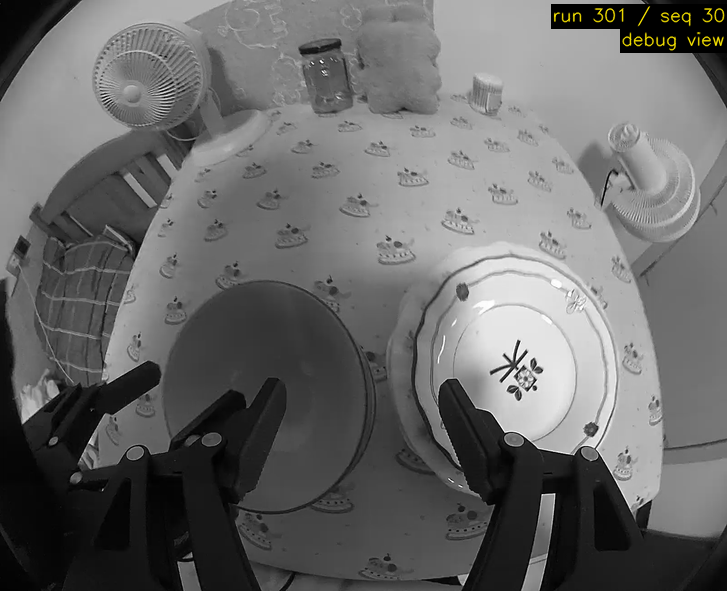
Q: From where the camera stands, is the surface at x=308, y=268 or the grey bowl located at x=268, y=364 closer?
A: The grey bowl located at x=268, y=364
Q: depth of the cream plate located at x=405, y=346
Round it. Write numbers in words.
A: Eight inches
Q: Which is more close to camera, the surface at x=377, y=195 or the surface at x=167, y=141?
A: The surface at x=377, y=195
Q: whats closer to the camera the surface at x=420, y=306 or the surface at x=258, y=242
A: The surface at x=420, y=306
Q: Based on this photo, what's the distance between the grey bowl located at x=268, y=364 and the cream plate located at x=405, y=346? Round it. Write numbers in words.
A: Four inches
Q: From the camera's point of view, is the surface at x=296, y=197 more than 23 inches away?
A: No
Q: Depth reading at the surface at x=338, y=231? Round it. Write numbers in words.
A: Eleven inches
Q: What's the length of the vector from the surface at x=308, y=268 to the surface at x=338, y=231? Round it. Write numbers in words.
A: Two inches
